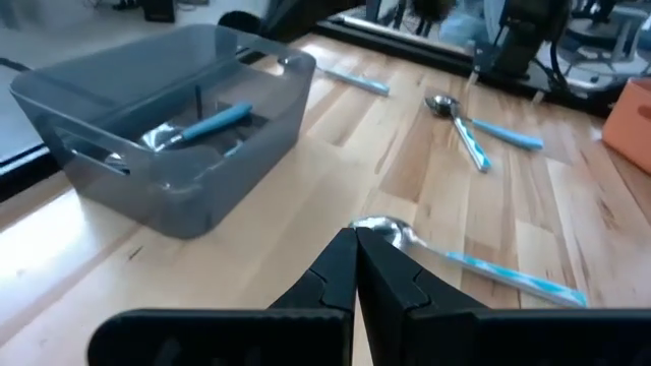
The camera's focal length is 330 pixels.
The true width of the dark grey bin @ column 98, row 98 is 191 millimetres.
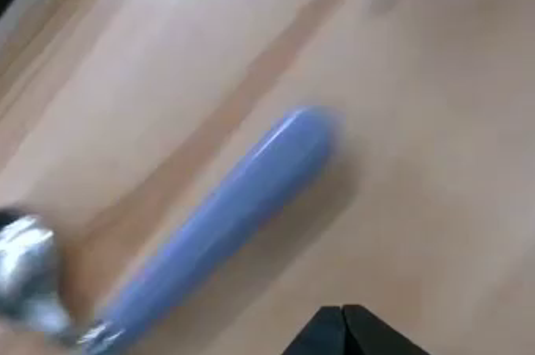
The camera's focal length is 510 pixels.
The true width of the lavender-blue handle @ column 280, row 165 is 15 millimetres.
